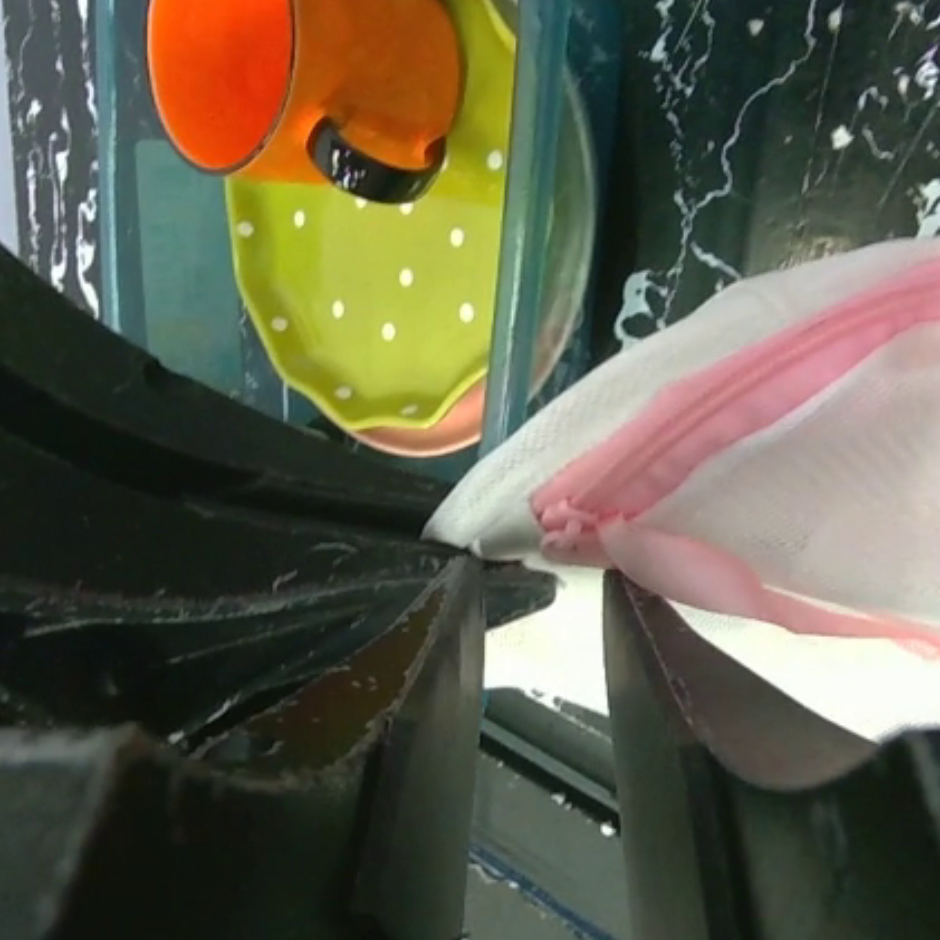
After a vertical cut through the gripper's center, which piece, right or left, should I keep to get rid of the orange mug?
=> Right
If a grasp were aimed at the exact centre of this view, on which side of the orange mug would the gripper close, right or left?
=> Right
